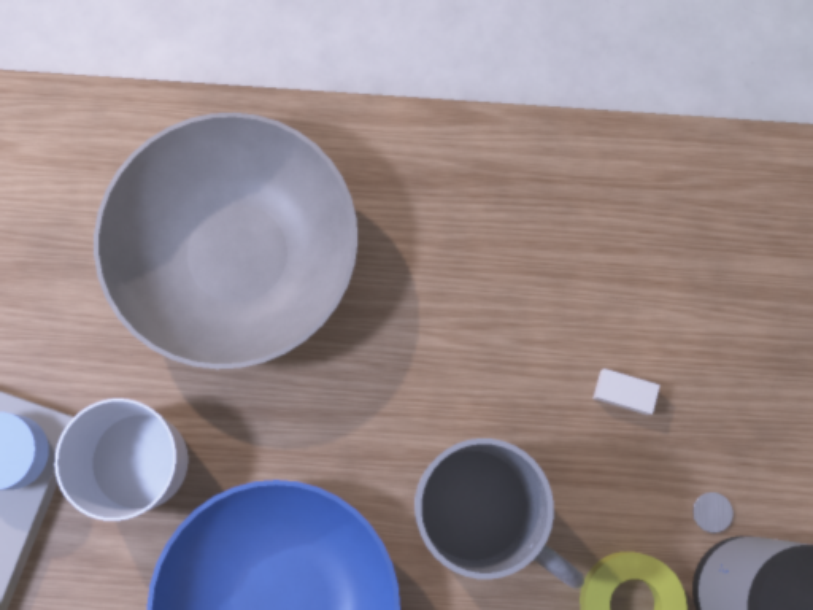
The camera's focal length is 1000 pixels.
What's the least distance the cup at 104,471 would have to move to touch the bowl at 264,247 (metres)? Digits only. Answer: 0.032
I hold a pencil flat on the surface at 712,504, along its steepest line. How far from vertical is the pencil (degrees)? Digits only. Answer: 90
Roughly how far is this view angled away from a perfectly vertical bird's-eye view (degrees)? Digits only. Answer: 10
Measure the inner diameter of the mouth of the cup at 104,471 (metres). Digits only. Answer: 0.069
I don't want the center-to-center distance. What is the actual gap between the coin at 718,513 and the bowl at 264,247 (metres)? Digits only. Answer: 0.262
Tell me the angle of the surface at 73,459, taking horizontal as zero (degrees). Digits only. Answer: 85
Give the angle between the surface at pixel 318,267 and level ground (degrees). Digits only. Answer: 39
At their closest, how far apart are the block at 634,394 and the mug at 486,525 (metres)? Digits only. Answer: 0.068
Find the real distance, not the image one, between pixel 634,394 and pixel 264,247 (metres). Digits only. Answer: 0.262
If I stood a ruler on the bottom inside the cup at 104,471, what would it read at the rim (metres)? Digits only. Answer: 0.053
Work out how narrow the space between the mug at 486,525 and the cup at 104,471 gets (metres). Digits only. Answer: 0.143
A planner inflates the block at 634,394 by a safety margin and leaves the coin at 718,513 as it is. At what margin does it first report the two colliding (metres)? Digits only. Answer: 0.061
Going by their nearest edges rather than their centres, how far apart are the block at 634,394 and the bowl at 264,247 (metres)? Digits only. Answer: 0.174
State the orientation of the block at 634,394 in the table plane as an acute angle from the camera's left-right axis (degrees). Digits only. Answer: 17
